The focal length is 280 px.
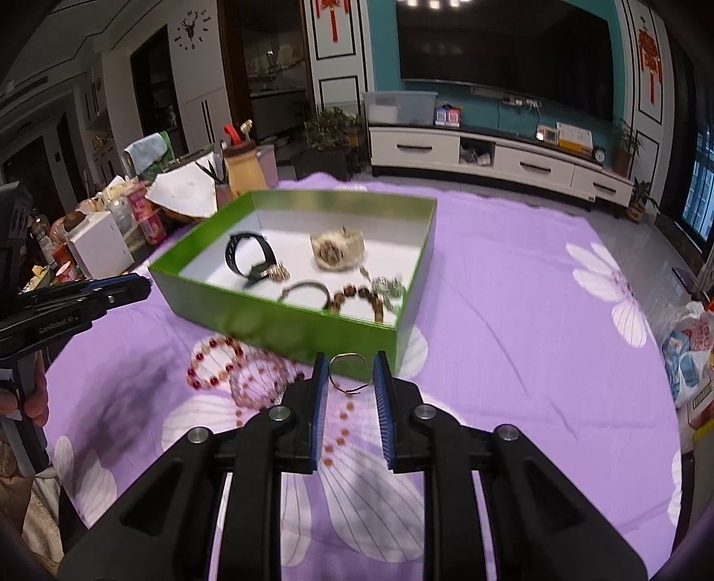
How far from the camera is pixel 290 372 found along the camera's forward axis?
227mm

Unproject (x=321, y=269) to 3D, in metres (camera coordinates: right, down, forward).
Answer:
(-0.039, -0.025, 0.331)

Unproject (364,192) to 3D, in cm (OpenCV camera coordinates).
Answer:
(1.4, -12.1, 32.5)

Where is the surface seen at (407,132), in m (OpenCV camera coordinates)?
(0.355, -1.027, 1.554)

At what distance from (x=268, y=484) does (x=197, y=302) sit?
231mm

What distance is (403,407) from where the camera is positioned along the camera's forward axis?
83 mm

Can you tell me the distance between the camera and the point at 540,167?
1375 mm

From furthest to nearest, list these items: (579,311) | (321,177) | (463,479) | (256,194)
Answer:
(321,177) → (256,194) → (579,311) → (463,479)

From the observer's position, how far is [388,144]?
5.422 ft

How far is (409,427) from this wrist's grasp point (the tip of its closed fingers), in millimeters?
57

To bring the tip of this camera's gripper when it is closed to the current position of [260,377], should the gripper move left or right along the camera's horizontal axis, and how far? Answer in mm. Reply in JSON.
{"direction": "left", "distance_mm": 83}

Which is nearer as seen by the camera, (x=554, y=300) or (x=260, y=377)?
(x=260, y=377)

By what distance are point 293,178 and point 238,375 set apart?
210.9cm

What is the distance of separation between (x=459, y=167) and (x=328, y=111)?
1.043m

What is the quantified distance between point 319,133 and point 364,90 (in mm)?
500

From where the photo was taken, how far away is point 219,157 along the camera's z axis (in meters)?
0.485

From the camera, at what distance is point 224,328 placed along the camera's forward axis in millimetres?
250

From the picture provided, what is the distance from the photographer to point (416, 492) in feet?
0.468

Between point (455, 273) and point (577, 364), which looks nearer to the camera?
point (577, 364)

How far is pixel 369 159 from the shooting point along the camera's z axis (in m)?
1.891

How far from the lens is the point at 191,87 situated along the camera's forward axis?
1.921 m

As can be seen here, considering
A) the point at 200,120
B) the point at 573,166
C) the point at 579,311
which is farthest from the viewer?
the point at 200,120

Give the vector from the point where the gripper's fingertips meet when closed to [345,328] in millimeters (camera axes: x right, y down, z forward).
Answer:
(-6, -13, 44)

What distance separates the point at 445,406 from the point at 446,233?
26.2 centimetres

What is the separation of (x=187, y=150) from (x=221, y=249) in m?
3.187

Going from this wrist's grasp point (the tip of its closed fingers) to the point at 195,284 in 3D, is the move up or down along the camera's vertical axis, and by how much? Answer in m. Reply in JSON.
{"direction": "up", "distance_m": 0.041}
